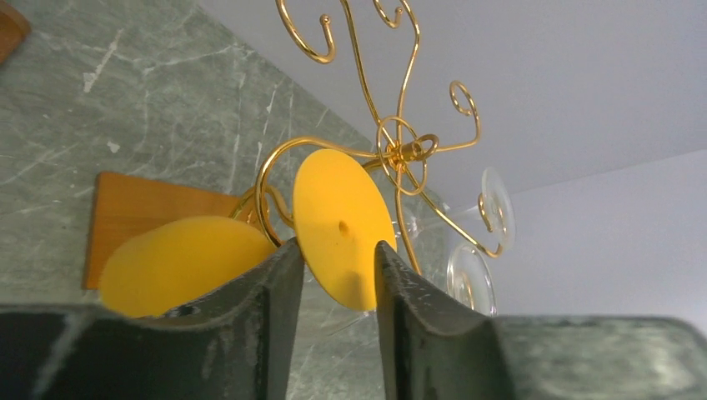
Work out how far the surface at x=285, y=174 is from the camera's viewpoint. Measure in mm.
591 millimetres.

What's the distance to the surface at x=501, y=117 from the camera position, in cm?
70.5 centimetres.

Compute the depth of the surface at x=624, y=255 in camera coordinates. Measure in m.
0.743 metres.

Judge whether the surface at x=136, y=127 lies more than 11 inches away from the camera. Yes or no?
Yes.

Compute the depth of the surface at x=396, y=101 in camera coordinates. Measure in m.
0.692 metres.

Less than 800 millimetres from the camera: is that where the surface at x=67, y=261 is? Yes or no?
Yes.

